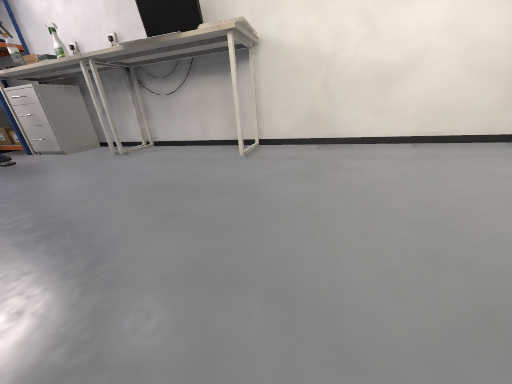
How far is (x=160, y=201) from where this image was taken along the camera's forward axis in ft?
2.824

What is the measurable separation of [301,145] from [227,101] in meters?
0.716

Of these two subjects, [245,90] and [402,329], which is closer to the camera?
[402,329]

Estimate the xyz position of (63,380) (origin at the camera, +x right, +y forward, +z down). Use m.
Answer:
(-0.279, 0.303, 0.273)

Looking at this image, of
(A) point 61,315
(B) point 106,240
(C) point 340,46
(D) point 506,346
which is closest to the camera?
(D) point 506,346

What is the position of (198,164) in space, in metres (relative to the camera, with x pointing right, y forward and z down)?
(-0.373, 1.356, -0.179)

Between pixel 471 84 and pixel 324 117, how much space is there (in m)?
0.843

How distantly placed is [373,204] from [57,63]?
93.25 inches

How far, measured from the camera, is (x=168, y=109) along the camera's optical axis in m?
1.936

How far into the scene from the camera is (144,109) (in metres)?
1.971

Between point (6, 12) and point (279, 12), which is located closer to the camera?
point (279, 12)

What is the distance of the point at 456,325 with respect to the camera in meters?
0.333

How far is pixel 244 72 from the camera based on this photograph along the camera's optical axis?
1609mm

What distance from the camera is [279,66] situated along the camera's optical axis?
4.988 ft

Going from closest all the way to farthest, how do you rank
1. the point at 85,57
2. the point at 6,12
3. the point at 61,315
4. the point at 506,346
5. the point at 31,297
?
the point at 506,346, the point at 61,315, the point at 31,297, the point at 85,57, the point at 6,12

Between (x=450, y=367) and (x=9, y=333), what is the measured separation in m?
0.714

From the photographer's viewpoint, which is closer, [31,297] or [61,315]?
[61,315]

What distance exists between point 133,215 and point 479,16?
6.544 feet

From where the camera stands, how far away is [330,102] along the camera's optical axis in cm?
151.3

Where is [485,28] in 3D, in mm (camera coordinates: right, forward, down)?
(1258, 1145, -896)

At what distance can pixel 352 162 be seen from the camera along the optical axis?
115.6 centimetres

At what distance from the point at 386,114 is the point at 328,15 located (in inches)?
29.16

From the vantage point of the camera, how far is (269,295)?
0.409 m
